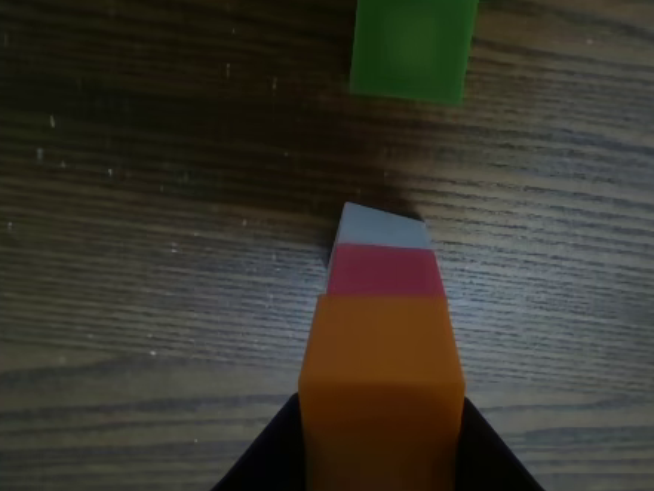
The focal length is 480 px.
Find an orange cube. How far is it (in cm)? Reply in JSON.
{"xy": [381, 373], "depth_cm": 7.8}
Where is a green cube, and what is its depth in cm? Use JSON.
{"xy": [415, 11], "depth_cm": 10.2}
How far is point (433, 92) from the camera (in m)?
0.108
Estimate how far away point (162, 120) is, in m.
0.136
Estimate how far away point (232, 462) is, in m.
0.187
